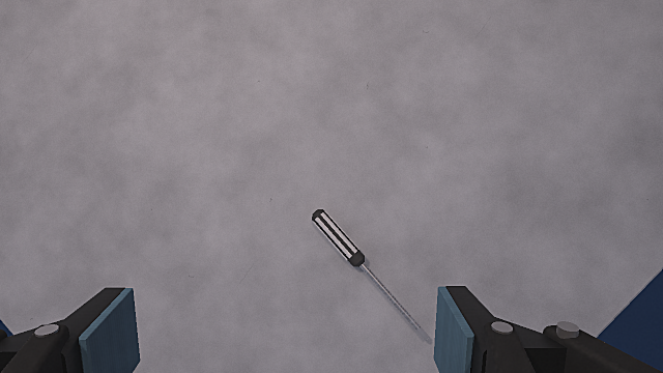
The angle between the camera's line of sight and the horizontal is 83 degrees.
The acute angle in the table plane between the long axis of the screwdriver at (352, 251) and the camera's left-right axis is 48 degrees.
